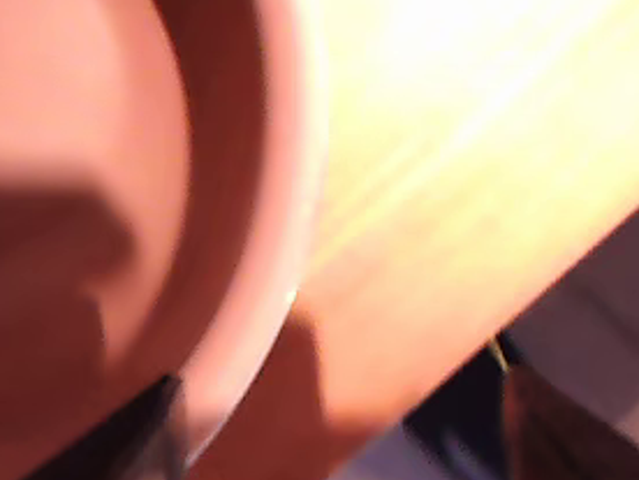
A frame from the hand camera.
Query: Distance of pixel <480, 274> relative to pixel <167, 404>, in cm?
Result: around 18 cm
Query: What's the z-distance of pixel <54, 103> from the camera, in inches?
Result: around 10 in
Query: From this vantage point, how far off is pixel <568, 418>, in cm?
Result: around 12 cm
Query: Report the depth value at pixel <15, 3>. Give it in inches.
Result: around 10 in
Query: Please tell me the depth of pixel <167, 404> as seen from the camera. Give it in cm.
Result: around 12 cm
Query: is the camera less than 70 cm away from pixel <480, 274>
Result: yes
